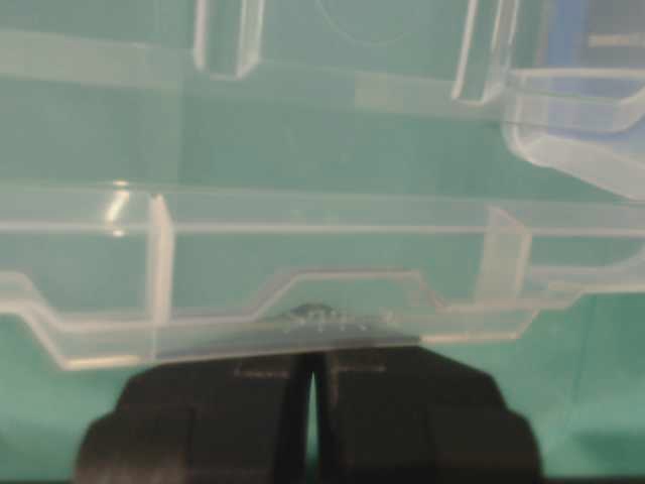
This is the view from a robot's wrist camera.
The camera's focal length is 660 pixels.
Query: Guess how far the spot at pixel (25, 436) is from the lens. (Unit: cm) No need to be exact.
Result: 36 cm
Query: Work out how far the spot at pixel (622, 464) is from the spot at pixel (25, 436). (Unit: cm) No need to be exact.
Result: 36 cm
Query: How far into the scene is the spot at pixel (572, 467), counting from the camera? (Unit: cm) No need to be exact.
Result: 41 cm
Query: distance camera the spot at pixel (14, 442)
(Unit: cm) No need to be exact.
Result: 36 cm
